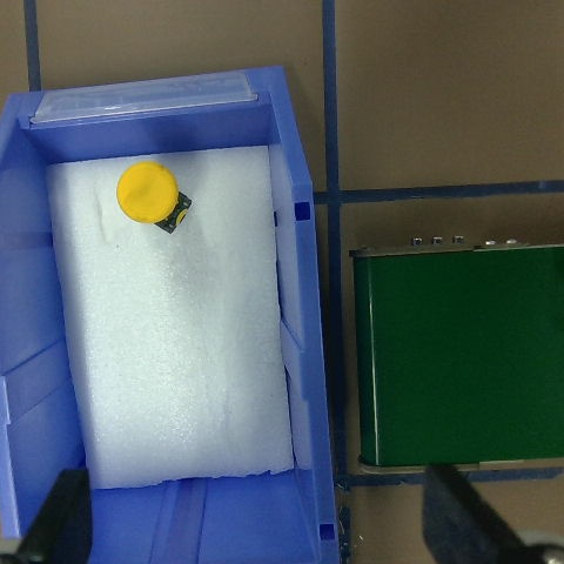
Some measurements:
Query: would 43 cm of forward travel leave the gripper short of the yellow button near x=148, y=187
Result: no
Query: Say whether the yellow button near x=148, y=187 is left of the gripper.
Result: yes
